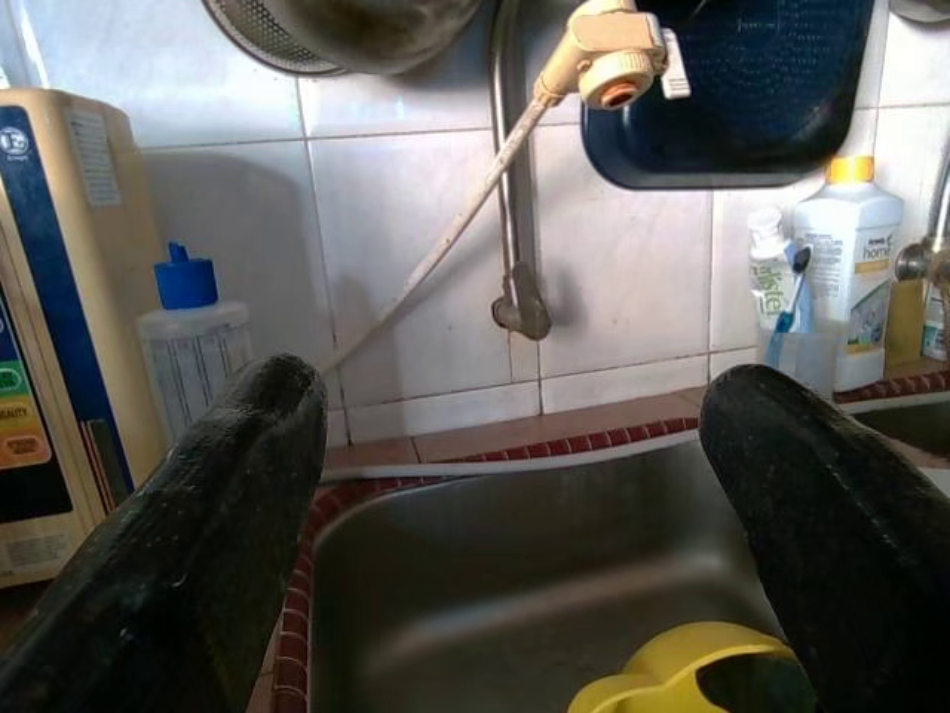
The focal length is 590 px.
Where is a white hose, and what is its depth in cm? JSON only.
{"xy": [536, 110], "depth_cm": 39.5}
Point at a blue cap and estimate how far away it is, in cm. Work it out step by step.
Location: (186, 281)
Edges: (179, 244), (190, 308)
Size in pixels = sqrt((190 - 179)^2 + (308 - 244)^2) = 65 px
Physical size: about 3.8 cm
Distance = focal length * physical size / size in pixels = 590 * 3.8 / 65 = 34.5 cm
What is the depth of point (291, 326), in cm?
52.9
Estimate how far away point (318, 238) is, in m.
0.52
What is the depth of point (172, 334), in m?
0.33
